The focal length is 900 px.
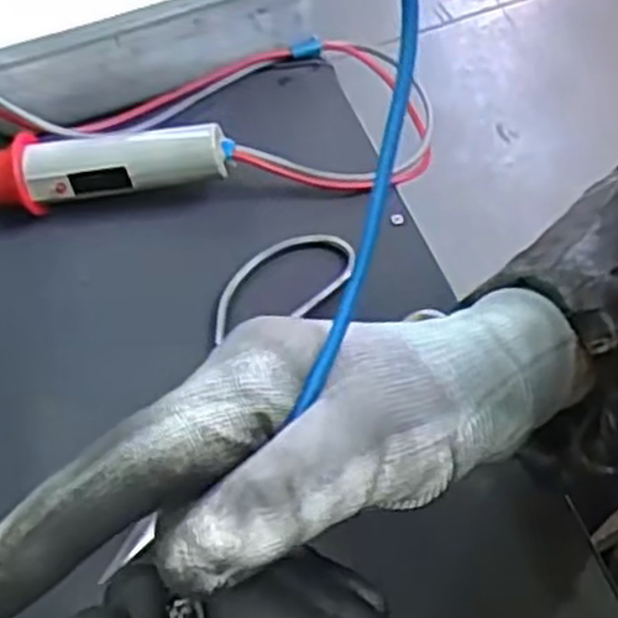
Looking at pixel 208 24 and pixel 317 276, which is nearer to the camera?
pixel 317 276

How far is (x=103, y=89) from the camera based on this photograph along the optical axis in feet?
1.811

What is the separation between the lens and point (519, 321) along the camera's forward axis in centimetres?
28.2

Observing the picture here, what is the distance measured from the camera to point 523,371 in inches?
10.70

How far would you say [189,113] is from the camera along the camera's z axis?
22.03 inches

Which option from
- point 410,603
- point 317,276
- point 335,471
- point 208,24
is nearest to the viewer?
point 335,471

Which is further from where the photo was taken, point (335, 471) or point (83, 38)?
point (83, 38)

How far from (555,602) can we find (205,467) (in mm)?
206

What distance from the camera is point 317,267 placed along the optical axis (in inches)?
19.22

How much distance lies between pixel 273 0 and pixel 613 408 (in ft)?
1.164

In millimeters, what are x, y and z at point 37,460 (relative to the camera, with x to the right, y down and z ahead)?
(-128, 73, 446)

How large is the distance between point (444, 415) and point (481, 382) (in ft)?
0.068

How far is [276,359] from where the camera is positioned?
238 mm

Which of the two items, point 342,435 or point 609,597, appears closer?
point 342,435

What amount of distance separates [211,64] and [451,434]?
389 mm

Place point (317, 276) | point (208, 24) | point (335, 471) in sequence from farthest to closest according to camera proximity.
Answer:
point (208, 24)
point (317, 276)
point (335, 471)

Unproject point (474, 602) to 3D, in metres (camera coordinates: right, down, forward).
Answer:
(0.070, 0.124, 0.367)

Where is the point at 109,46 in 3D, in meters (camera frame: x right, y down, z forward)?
(-0.110, -0.147, 0.530)

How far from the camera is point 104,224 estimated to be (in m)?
0.523

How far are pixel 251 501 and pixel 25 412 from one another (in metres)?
0.271

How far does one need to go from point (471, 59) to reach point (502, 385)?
150.2 centimetres

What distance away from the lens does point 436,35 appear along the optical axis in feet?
5.554

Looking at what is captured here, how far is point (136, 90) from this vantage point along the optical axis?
0.562 metres
